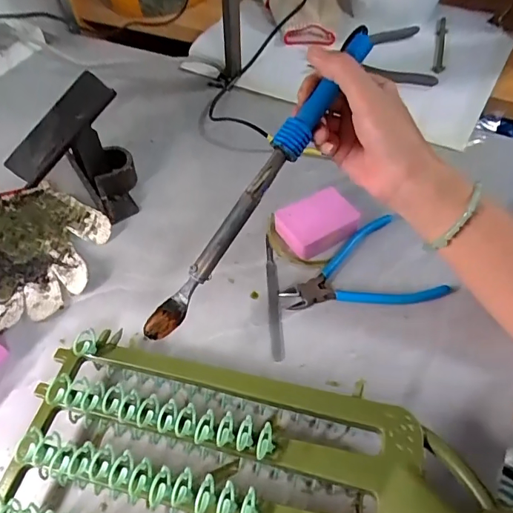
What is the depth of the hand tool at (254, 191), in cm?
34.6
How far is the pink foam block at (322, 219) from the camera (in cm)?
46.6
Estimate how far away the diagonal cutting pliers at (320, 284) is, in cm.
42.9
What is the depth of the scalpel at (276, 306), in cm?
43.3
